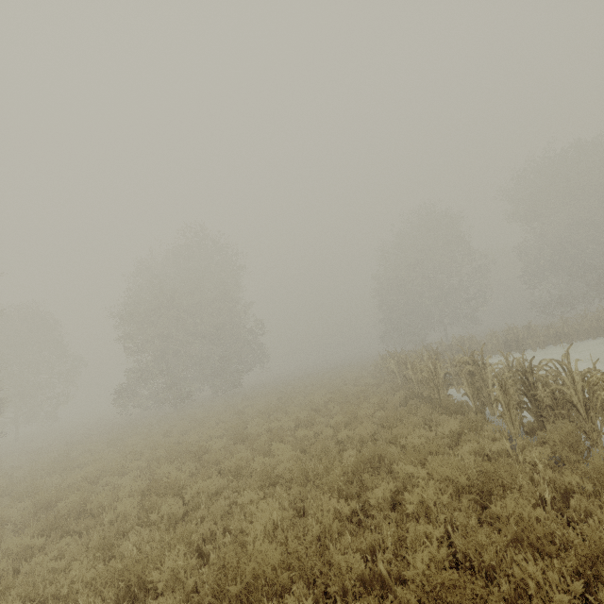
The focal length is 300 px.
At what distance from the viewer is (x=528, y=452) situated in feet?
18.7

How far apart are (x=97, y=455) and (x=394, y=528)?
13283 millimetres

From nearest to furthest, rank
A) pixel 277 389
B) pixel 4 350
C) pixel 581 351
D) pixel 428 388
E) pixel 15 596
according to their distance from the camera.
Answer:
pixel 15 596, pixel 428 388, pixel 581 351, pixel 277 389, pixel 4 350

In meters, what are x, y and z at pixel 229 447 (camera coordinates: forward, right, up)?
(10.09, -2.41, -4.87)

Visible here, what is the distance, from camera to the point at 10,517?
25.8 ft

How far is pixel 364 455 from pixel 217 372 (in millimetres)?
25209

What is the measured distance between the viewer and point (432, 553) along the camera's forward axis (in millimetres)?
3258

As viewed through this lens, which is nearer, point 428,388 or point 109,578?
point 109,578

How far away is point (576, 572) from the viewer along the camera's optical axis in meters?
2.96

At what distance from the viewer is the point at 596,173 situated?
27.9m

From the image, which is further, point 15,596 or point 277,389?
point 277,389

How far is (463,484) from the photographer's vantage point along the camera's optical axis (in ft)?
15.1

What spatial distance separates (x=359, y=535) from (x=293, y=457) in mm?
3538

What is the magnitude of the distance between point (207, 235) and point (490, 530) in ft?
111

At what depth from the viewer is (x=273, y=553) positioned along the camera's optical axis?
3.85 metres

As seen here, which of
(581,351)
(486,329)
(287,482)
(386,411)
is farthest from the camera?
(486,329)

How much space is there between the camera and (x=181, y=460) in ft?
30.8

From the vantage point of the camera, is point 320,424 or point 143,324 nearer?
point 320,424

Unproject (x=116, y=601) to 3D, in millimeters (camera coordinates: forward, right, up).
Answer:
(4000, -2456, -3969)

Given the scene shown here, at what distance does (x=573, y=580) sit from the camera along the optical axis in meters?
2.93
